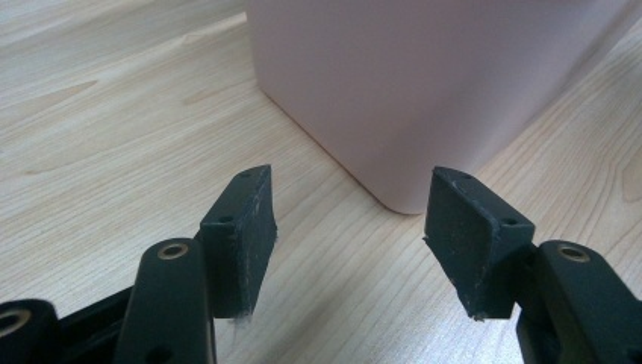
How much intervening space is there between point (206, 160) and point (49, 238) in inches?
3.21

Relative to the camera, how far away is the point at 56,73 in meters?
0.22

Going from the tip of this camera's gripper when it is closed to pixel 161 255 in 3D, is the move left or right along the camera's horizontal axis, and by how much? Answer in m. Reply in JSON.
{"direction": "left", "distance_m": 0.043}

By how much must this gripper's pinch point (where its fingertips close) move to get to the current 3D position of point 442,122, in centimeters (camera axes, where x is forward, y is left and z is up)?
(0.4, -3.4, 2.9)

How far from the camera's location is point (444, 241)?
9.5 cm

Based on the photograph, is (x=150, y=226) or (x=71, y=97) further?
(x=71, y=97)

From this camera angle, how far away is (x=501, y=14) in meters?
0.08

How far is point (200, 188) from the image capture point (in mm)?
176

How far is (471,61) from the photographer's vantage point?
9.7 centimetres

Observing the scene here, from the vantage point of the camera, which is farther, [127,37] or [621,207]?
[127,37]

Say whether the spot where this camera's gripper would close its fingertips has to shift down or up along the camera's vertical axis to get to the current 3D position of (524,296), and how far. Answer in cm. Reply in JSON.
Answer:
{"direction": "down", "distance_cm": 1.8}

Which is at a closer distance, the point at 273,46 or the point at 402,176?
the point at 402,176

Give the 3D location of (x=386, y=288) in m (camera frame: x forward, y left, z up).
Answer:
(0.152, -0.030, -0.049)

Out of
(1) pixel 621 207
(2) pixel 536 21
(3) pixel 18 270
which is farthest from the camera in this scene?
(1) pixel 621 207

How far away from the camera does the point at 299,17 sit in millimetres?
144

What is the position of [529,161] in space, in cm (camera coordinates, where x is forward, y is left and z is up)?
(20.2, -12.9, 1.3)

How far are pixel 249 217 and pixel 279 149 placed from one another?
0.387 ft

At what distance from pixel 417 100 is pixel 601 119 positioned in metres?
0.20

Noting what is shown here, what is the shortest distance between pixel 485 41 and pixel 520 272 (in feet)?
0.20

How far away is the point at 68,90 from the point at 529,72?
9.97 inches

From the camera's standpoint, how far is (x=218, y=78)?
22.6cm

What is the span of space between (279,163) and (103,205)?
9.2cm

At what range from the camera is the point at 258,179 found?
9.5cm

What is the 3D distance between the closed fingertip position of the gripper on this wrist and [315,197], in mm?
65

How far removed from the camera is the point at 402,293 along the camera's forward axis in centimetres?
15.1

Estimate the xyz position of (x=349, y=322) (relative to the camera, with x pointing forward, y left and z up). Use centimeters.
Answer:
(14.3, -1.2, -6.1)

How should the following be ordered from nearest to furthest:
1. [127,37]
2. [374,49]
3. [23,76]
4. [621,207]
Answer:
[374,49]
[621,207]
[23,76]
[127,37]
